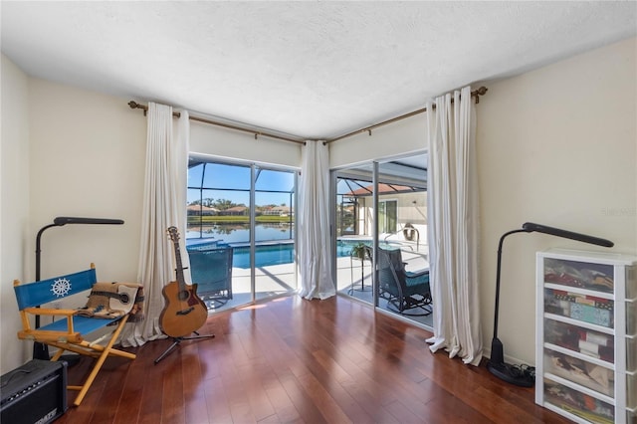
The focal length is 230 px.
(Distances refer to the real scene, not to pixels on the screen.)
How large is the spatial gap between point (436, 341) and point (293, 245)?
2.47 meters

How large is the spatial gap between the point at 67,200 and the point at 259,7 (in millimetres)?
2419

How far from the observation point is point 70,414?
5.11 feet

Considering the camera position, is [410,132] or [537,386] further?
[410,132]

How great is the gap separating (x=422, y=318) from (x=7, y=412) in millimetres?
3421

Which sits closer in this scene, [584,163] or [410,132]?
[584,163]

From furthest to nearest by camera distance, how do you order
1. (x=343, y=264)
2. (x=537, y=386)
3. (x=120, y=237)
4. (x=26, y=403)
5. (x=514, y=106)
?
(x=343, y=264) → (x=120, y=237) → (x=514, y=106) → (x=537, y=386) → (x=26, y=403)

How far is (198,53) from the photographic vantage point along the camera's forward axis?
176 cm

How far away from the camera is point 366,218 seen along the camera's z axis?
3.53 metres

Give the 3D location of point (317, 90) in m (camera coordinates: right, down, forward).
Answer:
(-0.01, -1.20, 2.31)

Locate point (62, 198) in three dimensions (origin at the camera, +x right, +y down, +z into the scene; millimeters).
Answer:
(-2367, -124, 2168)

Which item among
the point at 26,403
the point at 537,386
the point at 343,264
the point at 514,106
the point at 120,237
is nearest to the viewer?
the point at 26,403

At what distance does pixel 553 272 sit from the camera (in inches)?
67.2

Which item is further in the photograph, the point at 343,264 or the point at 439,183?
the point at 343,264

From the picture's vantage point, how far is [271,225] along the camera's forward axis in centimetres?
385

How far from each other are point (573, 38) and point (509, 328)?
7.45 feet

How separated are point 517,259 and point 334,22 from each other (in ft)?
7.69

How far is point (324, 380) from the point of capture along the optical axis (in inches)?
73.8

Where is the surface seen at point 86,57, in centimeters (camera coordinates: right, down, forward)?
(-178, -119, 180)

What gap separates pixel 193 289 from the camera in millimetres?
2434

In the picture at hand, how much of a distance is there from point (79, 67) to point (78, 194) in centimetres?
112

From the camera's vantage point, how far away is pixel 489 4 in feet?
4.38

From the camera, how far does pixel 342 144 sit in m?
3.74
